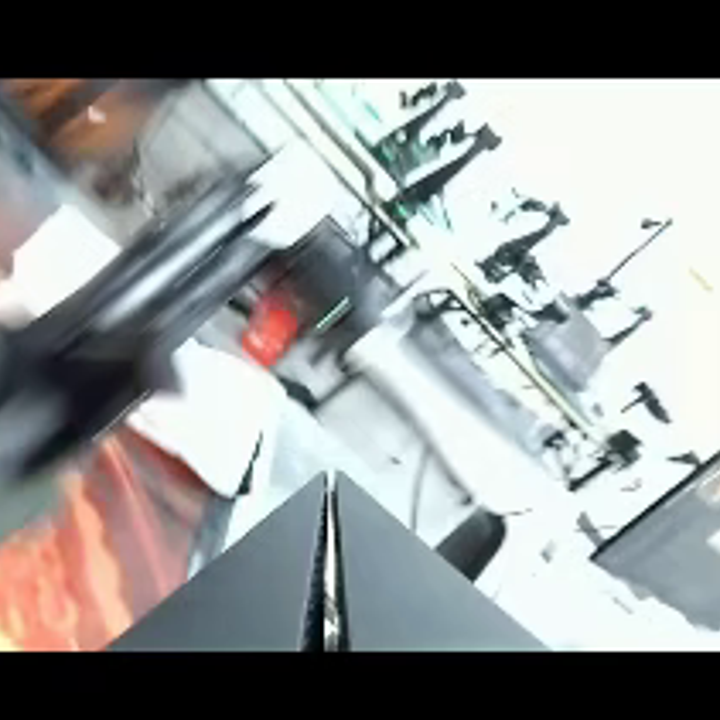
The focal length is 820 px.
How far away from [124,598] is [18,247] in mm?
448

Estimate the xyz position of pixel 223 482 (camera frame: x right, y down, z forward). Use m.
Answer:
(-0.161, 0.145, 0.958)

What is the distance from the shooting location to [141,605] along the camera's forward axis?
77.2 cm

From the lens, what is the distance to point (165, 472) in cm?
92.4

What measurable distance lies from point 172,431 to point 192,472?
0.067 metres

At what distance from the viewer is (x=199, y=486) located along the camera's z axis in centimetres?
96.2

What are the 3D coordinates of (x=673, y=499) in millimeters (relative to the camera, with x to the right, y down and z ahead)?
(595, 266, 1575)

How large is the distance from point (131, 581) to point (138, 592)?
1.2 centimetres

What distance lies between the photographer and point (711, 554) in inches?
69.68

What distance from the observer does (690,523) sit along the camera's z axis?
1656 mm

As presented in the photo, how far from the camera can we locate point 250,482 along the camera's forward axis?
3.338 feet

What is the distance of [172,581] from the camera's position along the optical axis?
0.827m

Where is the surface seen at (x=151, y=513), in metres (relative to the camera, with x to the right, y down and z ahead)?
(-0.222, 0.164, 0.865)

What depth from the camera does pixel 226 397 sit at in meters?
1.013

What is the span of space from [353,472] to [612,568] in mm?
675

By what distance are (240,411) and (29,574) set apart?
14.89 inches

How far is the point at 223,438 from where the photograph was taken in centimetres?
97.8

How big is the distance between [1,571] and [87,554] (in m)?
0.098
